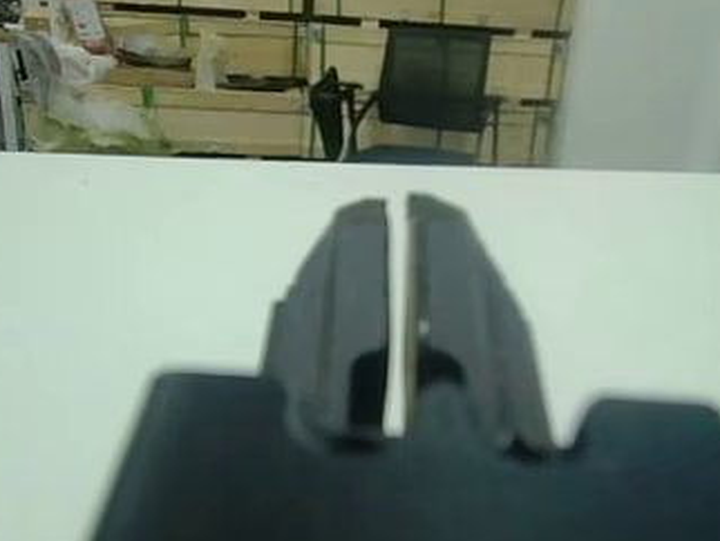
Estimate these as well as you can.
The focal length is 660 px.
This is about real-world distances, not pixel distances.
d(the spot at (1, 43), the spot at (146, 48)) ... 51.4 cm
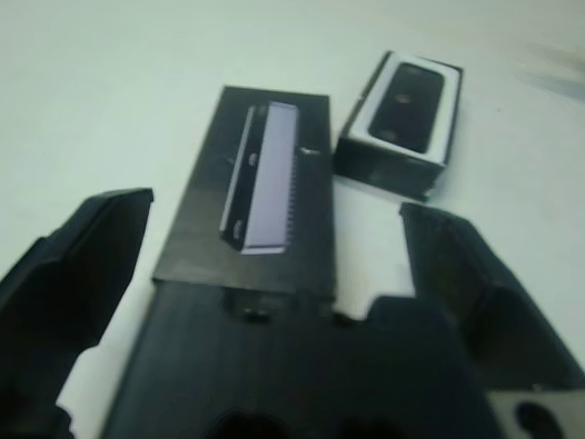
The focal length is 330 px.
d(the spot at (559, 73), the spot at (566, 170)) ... 14.6 cm
